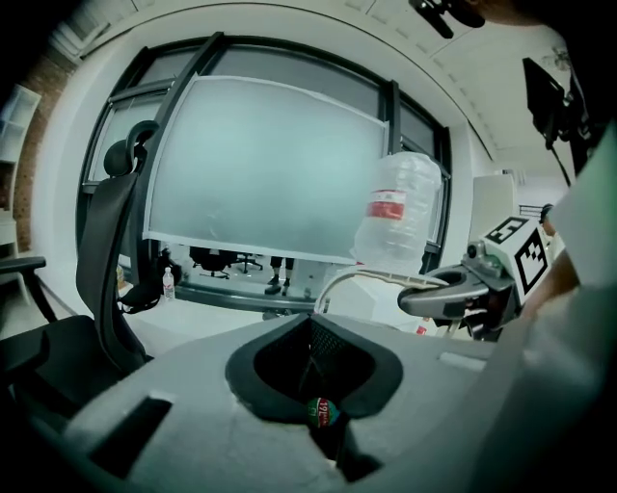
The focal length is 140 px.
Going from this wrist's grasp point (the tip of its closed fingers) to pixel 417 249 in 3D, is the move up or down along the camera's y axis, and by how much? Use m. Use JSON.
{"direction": "up", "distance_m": 0.030}

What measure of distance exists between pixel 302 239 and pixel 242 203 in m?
0.450

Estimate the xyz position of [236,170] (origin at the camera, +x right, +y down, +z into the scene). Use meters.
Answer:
(-0.452, -0.456, 0.800)

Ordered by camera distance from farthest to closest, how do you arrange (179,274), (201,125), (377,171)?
(179,274)
(201,125)
(377,171)

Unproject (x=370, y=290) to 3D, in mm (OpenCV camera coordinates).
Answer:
(195, 148, 427)

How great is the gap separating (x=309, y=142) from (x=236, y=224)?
2.398 ft

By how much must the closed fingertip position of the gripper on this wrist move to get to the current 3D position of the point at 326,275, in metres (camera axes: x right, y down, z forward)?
(0.136, 0.216, 1.074)

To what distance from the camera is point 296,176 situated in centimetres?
89.3

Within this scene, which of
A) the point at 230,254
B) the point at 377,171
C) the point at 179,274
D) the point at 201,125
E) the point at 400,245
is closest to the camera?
the point at 400,245

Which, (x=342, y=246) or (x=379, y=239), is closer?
(x=379, y=239)

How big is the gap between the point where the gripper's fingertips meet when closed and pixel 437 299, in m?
0.127

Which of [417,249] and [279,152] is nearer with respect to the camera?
[417,249]

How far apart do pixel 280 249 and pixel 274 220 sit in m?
0.200

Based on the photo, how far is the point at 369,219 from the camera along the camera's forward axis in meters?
0.511

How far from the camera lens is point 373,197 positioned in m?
0.501

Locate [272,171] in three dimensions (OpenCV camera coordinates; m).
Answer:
(-0.232, -0.456, 0.853)

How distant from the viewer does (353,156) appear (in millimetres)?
957

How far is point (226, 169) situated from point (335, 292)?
3.103ft

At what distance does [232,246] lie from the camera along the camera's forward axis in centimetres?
87.3

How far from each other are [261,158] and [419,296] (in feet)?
3.300

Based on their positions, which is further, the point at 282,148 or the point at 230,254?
the point at 230,254

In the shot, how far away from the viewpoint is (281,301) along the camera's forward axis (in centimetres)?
102.3

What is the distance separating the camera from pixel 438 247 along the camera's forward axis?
1268 mm

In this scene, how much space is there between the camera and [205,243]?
2.701ft

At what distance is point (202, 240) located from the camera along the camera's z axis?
81.6 cm

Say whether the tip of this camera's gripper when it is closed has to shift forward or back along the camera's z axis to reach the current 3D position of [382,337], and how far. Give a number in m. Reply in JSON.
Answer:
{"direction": "back", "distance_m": 0.051}

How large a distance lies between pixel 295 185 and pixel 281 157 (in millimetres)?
205
